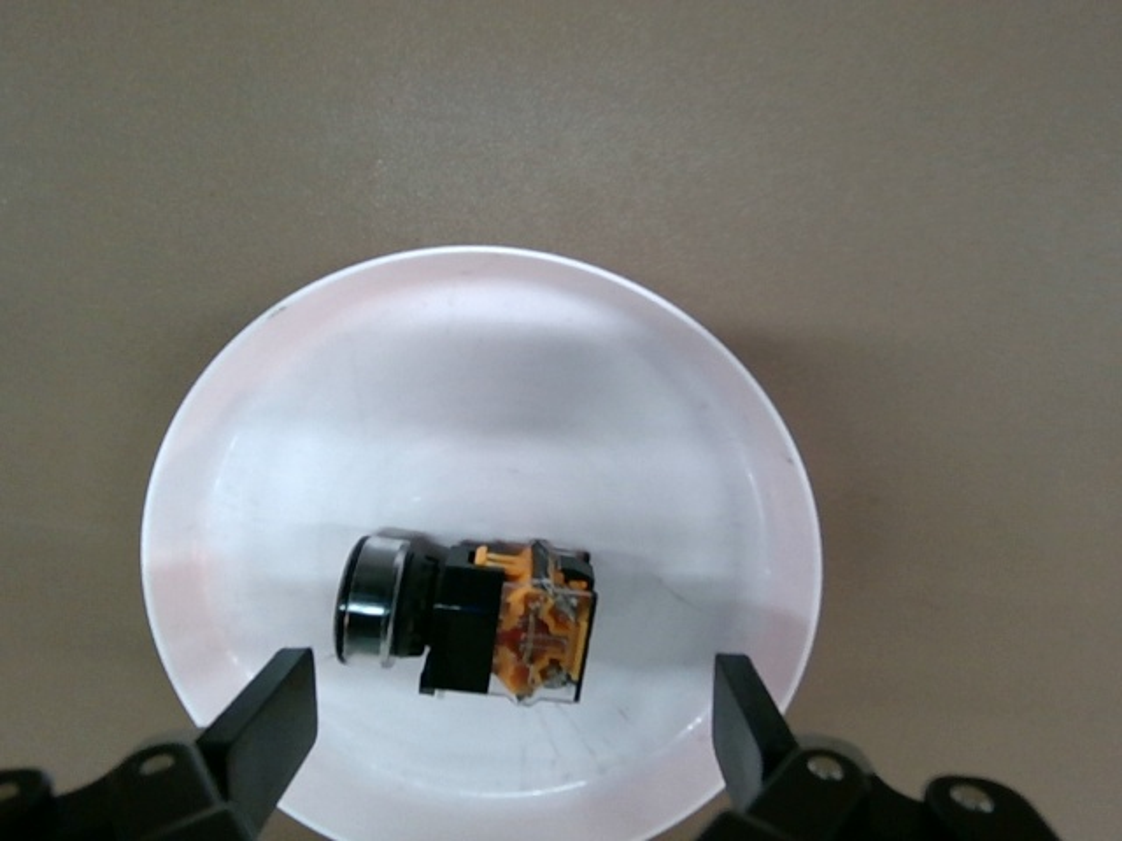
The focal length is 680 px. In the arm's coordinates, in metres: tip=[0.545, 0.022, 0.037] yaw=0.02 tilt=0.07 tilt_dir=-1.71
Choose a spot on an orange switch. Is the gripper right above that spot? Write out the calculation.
Orange switch: pixel (465, 619)
Going straight down, the gripper lands at: (523, 642)
Gap right in the image ~ -0.015 m
Gap up in the image ~ 0.007 m
Image right, in the arm's axes = (cos(yaw), sin(yaw)) = (cos(0.02), sin(0.02)) = (1.000, 0.020)
Image up, in the arm's axes = (-sin(yaw), cos(yaw)) = (-0.020, 1.000)
Move = gap right * image right + gap up * image up = -0.015 * (1.000, 0.020) + 0.007 * (-0.020, 1.000) = (-0.015, 0.007) m
New position = tip + move = (0.545, 0.022) + (-0.015, 0.007) = (0.530, 0.029) m
Distance to move = sqrt((-0.015)**2 + 0.007**2) = 0.017 m
Lined up (within 0.02 m)? 0.017 < 0.02, so yes
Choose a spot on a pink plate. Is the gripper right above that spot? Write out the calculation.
Pink plate: pixel (472, 349)
Going straight down, the gripper lands at: (523, 642)
Gap right in the image ~ -0.013 m
Gap up in the image ~ 0.075 m
Image right, in the arm's axes = (cos(yaw), sin(yaw)) = (cos(0.02), sin(0.02)) = (1.000, 0.020)
Image up, in the arm's axes = (-sin(yaw), cos(yaw)) = (-0.020, 1.000)
Move = gap right * image right + gap up * image up = -0.013 * (1.000, 0.020) + 0.075 * (-0.020, 1.000) = (-0.014, 0.075) m
New position = tip + move = (0.545, 0.022) + (-0.014, 0.075) = (0.531, 0.097) m
Distance to move = sqrt((-0.014)**2 + 0.075**2) = 0.076 m
Lined up (within 0.02 m)? 0.076 >= 0.02, so no
